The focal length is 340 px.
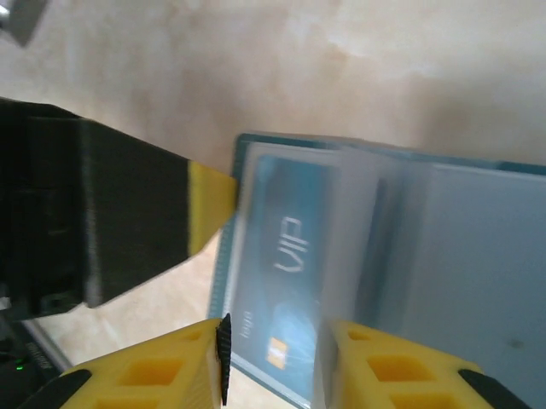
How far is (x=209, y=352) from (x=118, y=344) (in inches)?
7.31

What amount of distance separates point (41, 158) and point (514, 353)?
5.48 inches

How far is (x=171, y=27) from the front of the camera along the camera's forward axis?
0.591ft

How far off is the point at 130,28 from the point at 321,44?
0.139 meters

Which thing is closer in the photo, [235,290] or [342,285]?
[342,285]

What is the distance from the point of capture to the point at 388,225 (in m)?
0.106

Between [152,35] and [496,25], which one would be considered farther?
[152,35]

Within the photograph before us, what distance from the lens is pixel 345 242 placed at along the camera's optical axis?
0.111 meters

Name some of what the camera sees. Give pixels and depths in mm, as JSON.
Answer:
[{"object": "card holder", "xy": [478, 256], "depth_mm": 93}]

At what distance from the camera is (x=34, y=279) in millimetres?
99

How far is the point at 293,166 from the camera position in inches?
4.97

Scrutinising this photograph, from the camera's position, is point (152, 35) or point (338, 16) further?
point (152, 35)

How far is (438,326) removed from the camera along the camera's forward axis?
99 millimetres

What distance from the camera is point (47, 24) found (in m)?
0.273

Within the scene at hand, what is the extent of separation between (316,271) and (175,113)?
0.118m

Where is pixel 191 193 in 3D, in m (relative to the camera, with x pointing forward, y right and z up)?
(0.116, -0.028, 0.005)

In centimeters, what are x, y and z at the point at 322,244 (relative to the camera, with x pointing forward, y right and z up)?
(11.7, 1.7, -1.2)

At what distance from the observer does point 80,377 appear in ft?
0.201
